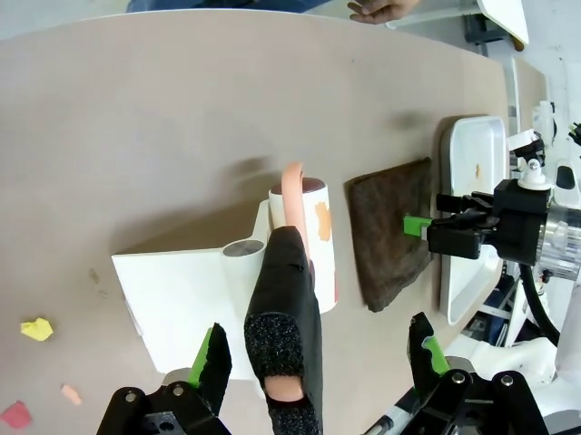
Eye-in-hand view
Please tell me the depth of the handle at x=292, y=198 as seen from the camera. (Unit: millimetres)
207
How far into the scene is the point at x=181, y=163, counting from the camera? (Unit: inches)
9
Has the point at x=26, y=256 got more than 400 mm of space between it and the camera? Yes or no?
No.
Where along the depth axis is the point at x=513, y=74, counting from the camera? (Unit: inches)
51
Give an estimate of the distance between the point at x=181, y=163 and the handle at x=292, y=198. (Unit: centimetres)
9
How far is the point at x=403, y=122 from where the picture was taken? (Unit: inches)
15
